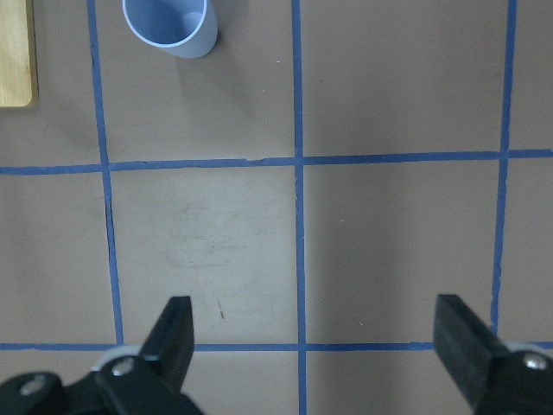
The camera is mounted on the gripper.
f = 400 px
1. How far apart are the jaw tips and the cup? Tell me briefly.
41.2 centimeters away.
